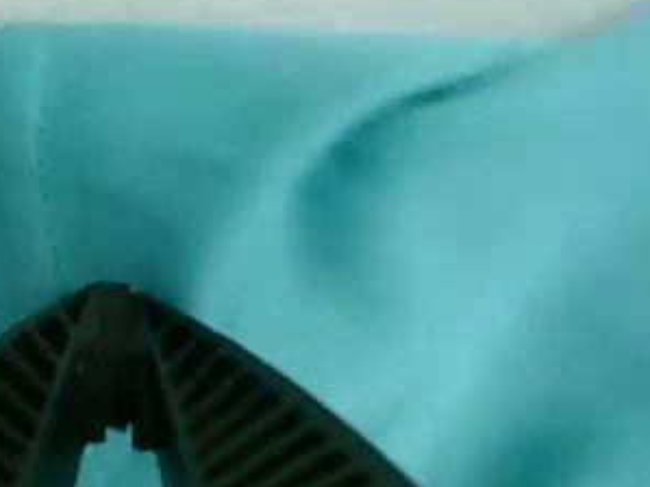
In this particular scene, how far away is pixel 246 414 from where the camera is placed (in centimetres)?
10.3

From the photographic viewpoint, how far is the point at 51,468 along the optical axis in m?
0.101

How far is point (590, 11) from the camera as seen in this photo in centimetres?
14.6

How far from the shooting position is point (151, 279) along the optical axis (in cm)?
12.8

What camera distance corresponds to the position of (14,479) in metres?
0.093

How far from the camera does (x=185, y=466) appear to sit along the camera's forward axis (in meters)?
0.096

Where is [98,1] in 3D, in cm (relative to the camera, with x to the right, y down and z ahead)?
(-3.2, -3.5, 13.7)

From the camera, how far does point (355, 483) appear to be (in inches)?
3.76

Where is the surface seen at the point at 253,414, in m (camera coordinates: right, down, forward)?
(-0.007, 0.018, 0.103)

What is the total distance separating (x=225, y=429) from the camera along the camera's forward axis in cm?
10.1

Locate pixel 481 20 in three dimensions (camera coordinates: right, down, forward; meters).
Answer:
(0.022, -0.032, 0.144)

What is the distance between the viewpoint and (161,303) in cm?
12.0
